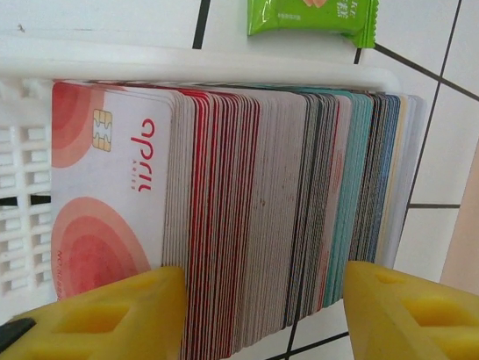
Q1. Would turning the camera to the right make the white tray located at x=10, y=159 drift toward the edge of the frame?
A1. yes

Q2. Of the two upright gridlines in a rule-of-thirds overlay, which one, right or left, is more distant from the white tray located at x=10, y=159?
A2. right

